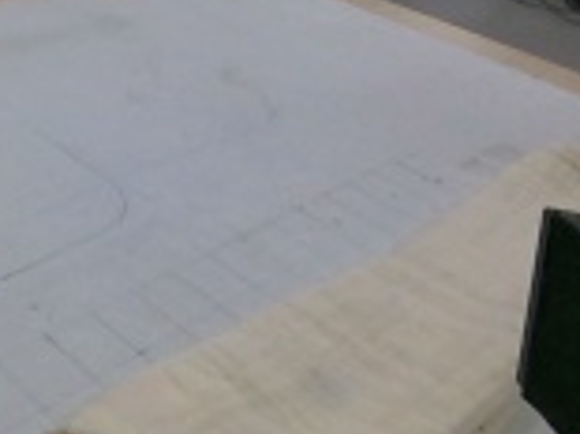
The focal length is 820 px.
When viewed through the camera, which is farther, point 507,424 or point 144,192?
point 144,192

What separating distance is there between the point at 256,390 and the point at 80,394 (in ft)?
0.173

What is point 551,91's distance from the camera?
54.9 centimetres

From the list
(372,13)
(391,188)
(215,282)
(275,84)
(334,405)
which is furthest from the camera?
(372,13)

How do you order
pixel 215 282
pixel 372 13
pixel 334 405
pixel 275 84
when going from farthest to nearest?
pixel 372 13
pixel 275 84
pixel 215 282
pixel 334 405

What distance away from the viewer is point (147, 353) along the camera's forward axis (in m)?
0.259

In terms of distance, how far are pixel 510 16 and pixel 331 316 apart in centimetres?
307.7

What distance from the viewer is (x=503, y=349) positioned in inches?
10.97

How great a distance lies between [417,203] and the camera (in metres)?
0.384

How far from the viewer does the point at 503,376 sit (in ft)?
0.879

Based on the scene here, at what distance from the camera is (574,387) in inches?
3.99

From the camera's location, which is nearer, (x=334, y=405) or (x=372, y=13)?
(x=334, y=405)

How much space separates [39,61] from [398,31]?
0.272 metres

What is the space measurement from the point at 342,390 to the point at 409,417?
0.020 m

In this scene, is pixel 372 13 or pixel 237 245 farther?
pixel 372 13

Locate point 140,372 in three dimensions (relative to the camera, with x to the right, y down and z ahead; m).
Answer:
(-0.043, 0.044, 0.228)

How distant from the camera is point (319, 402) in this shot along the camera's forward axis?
24.0 centimetres

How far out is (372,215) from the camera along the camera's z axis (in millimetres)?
367

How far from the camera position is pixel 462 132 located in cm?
46.3

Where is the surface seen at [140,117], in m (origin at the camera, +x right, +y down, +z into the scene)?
(-0.075, -0.049, 0.397)

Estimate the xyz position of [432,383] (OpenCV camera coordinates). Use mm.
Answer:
(41, 50, 256)

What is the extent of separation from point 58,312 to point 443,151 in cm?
23.9
